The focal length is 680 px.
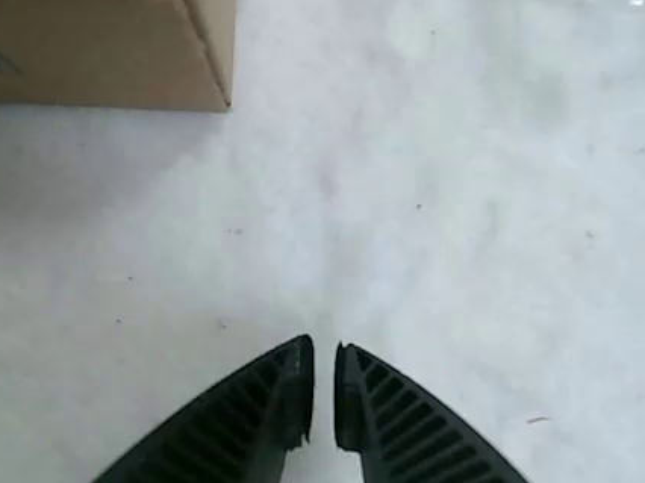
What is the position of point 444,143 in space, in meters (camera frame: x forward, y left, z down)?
(0.157, -0.028, -0.022)

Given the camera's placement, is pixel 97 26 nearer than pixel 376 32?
Yes

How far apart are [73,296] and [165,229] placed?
0.024 m

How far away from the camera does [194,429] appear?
0.107 metres

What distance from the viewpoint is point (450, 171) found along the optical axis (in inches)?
6.13

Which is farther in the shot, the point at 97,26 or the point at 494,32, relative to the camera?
the point at 494,32

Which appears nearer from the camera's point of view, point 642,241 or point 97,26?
point 97,26

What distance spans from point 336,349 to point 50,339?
6.2 centimetres

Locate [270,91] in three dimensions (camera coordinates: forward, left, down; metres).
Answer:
(0.157, 0.012, -0.033)

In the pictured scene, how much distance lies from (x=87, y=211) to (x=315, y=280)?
52 mm

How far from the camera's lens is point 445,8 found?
0.161 m

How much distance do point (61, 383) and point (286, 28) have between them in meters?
0.093

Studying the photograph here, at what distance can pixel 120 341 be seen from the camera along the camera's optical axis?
149 mm

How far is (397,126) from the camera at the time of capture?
15.7 cm

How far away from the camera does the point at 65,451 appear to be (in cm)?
14.5

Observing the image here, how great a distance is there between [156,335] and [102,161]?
40mm

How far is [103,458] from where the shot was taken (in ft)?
0.477

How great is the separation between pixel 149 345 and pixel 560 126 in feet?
0.345

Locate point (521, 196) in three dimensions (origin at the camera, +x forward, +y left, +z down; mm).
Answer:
(155, -46, -10)

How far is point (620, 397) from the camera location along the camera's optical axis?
0.149 metres

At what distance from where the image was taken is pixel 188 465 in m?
0.099
